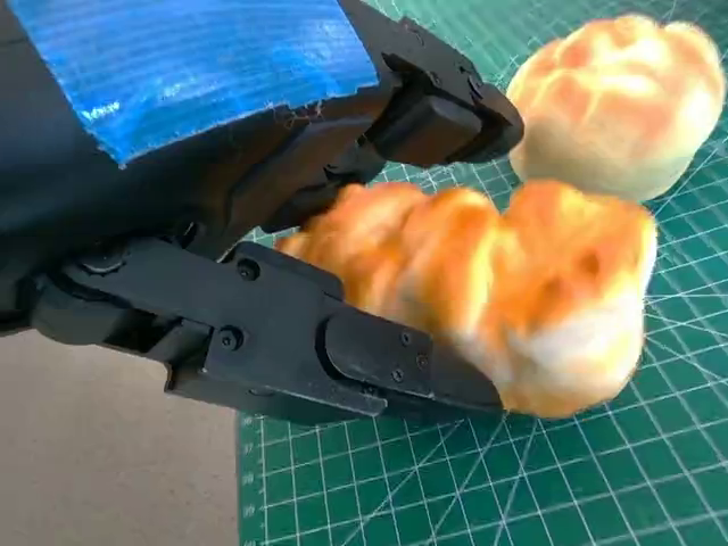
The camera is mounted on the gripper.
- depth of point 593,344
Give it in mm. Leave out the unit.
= 96
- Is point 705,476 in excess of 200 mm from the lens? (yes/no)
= no
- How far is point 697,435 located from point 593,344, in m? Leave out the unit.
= 0.052
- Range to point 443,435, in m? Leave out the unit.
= 0.135
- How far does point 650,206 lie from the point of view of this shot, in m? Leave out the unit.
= 0.163
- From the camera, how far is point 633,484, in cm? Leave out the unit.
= 11.5
